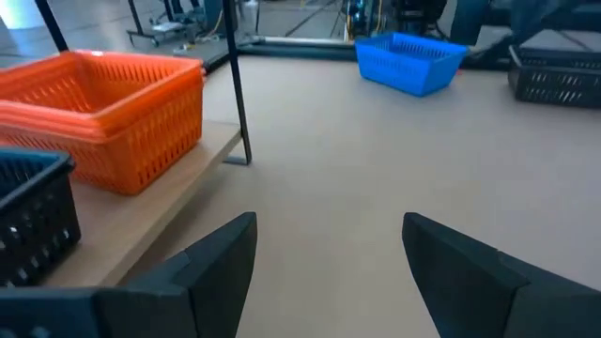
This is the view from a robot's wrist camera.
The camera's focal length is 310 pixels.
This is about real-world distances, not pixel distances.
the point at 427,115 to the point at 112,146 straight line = 38 cm
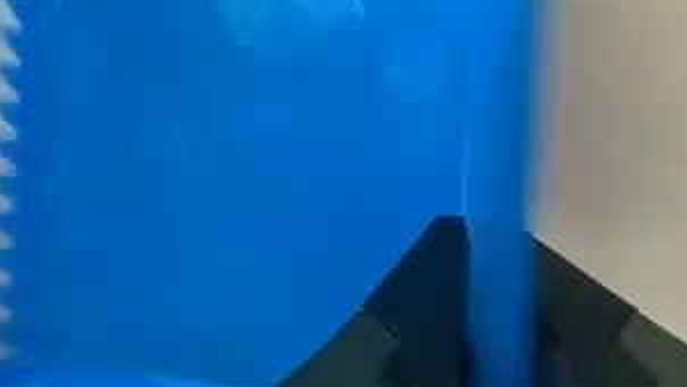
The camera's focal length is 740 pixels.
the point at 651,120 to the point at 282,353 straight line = 9 cm
